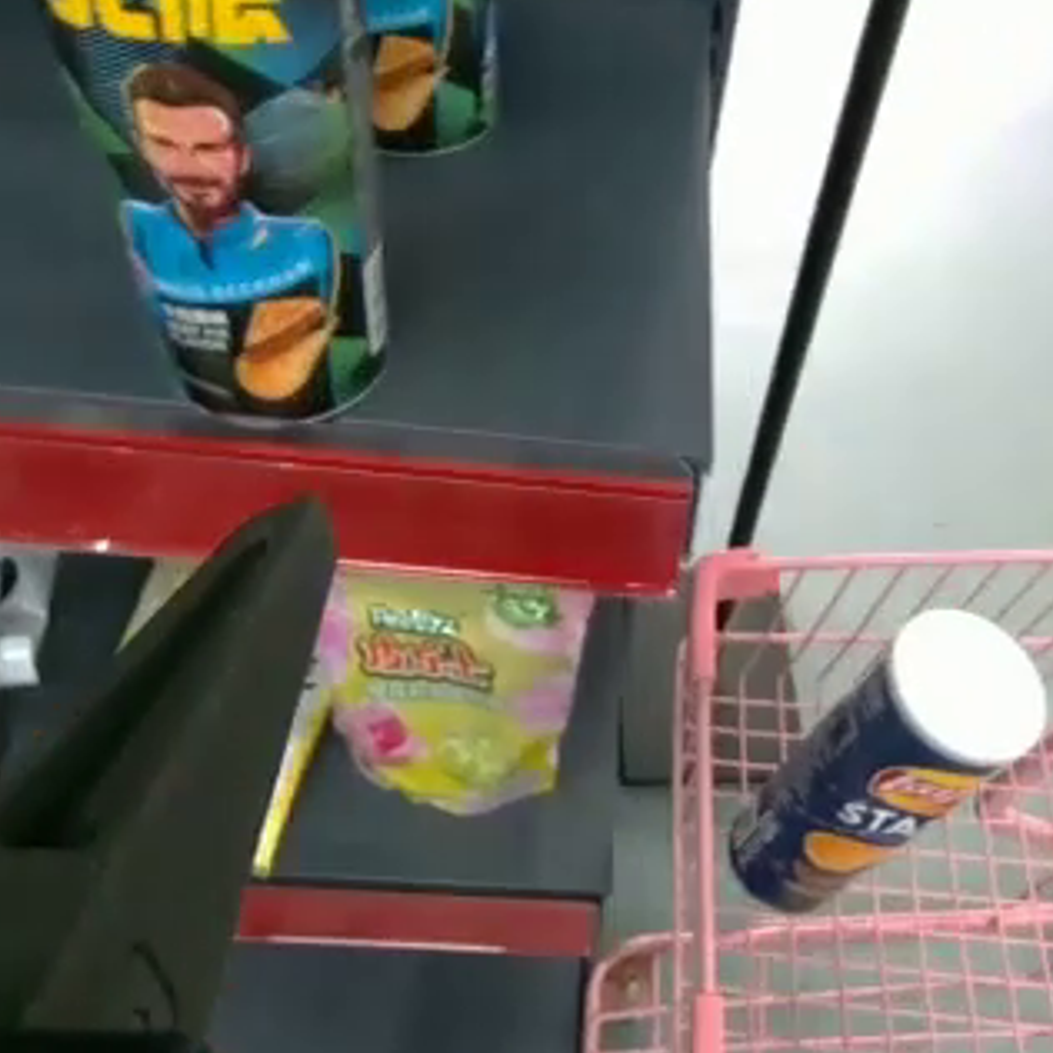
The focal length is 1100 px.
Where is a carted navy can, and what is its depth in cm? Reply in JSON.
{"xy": [938, 718], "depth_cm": 42.8}
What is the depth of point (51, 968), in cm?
6.8
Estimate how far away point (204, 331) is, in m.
0.285
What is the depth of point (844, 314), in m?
1.750
